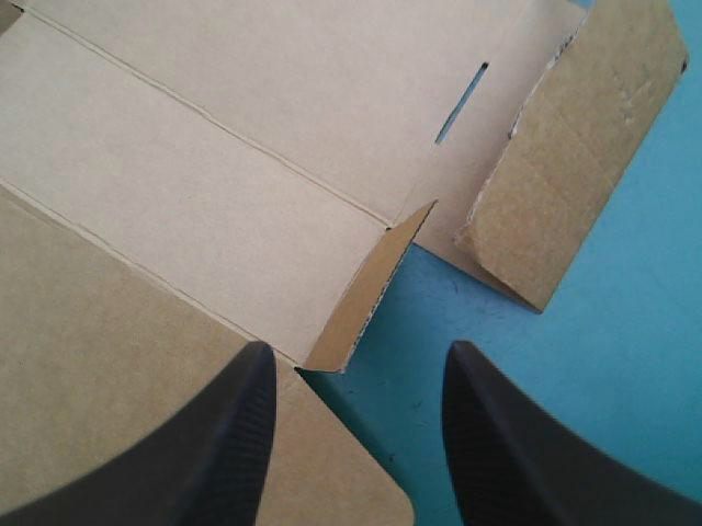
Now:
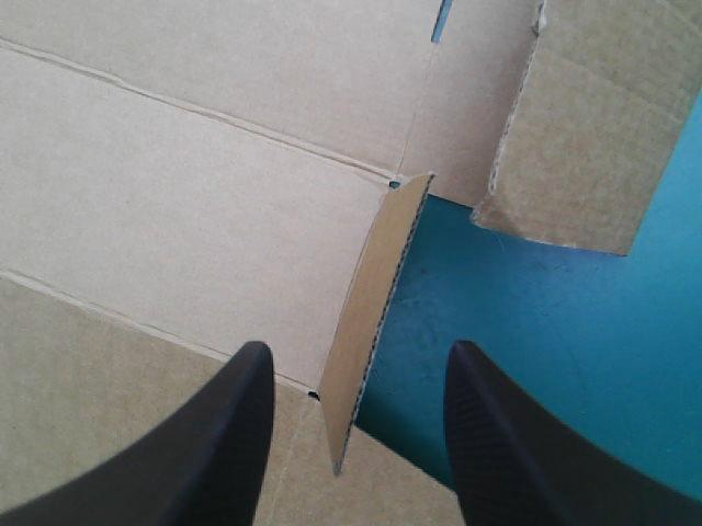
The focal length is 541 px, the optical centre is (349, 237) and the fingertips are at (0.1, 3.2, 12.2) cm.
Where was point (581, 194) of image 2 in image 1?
[519, 249]
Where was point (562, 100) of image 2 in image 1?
[517, 181]
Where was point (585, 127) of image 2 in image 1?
[527, 205]
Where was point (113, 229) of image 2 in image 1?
[172, 214]
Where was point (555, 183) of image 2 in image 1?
[505, 234]
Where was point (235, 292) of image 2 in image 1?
[254, 279]
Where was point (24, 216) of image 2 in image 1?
[103, 188]
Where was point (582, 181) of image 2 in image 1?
[521, 240]
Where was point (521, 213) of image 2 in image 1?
[482, 245]
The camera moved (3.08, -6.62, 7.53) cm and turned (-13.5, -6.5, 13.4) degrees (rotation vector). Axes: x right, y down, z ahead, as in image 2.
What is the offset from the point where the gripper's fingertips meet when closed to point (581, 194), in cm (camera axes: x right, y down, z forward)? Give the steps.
Same point in image 1: (519, 249)
Lens distortion: small
Without the rotation = (519, 249) rotated by (13.5, 6.5, -13.4) degrees = (578, 67)
Disparity in y = 67 - 194 = -127 px
Pixels from centre = 67 - 237 = -170 px
Depth = (focal length · move down - pixels from centre · move ahead) / disparity = (541 · (-6.62) - (-170) · 7.53) / (-127) = (-3581.42 - (-1280.1)) / (-127) = -2301.32 / (-127) = 18.1 cm
Right of the camera = (x - centre x) · depth / focal length = (581 - 349) · 18.1 / 541 = 7.8 cm
Down from the camera = (y - centre y) · depth / focal length = (194 - 237) · 18.1 / 541 = -1.4 cm
Offset = (right, down, depth) - fingertips = (7.8, -1.4, 18.1) - (0.1, 3.2, 12.2) = (7.7, -4.6, 5.9) cm
Between the fingers? no
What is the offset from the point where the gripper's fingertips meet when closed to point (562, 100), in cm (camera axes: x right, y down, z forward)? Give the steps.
Same point in image 1: (517, 181)
Lens distortion: small
Without the rotation = (517, 181) rotated by (13.5, 6.5, -13.4) degrees = (565, -9)
Disparity in y = -9 - 100 = -109 px
Pixels from centre = -9 - 237 = -246 px
Depth = (focal length · move down - pixels from centre · move ahead) / disparity = (541 · (-6.62) - (-246) · 7.53) / (-109) = (-3581.42 - (-1852.38)) / (-109) = -1729.04 / (-109) = 15.9 cm
Right of the camera = (x - centre x) · depth / focal length = (562 - 349) · 15.9 / 541 = 6.3 cm
Down from the camera = (y - centre y) · depth / focal length = (100 - 237) · 15.9 / 541 = -4.0 cm
Offset = (right, down, depth) - fingertips = (6.3, -4.0, 15.9) - (0.1, 3.2, 12.2) = (6.2, -7.2, 3.7) cm
Between the fingers? no
